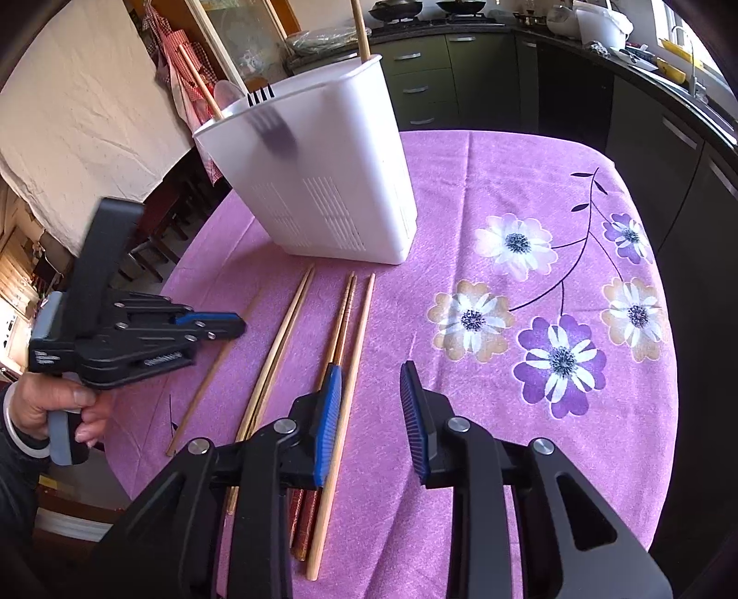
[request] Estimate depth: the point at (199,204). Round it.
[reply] 170 cm, roughly.
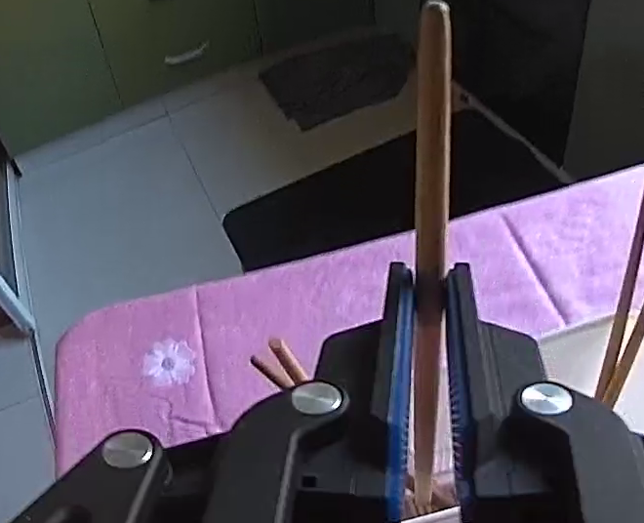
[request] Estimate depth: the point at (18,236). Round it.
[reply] 155 cm, roughly.
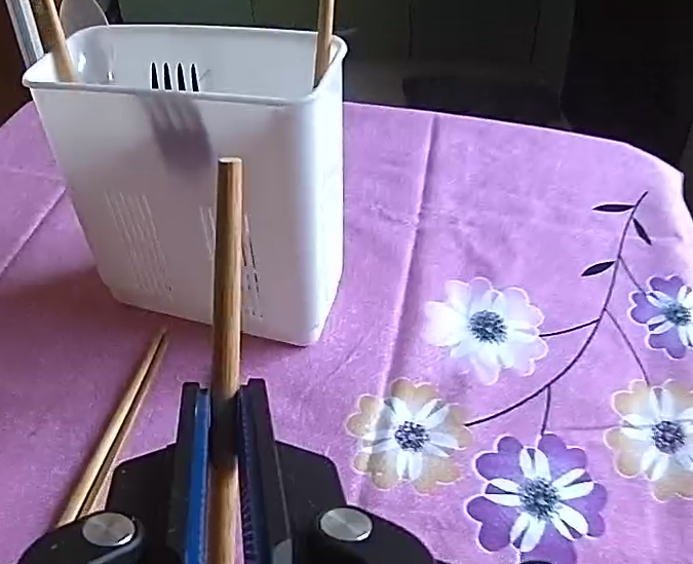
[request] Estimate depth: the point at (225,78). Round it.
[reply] 29 cm, roughly.
